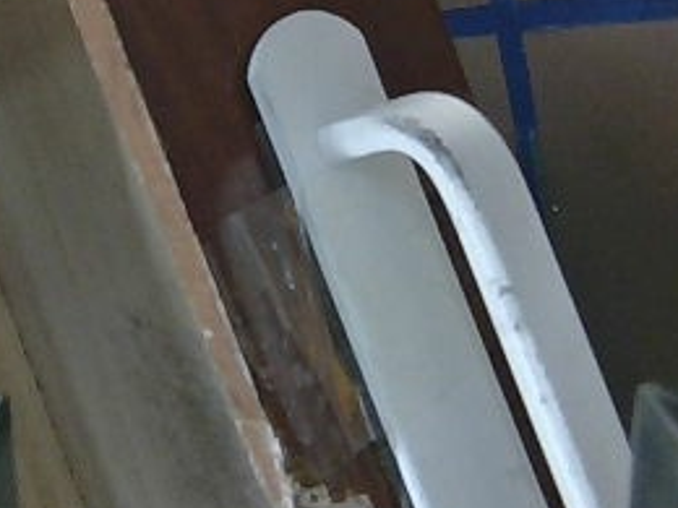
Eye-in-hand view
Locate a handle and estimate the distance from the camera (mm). 423,285, 229 mm
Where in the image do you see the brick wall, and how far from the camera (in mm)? I can't answer that: there isn't a brick wall in the photo.
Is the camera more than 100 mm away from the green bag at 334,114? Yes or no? I'd need a view that shows the green bag, and this one doesn't.
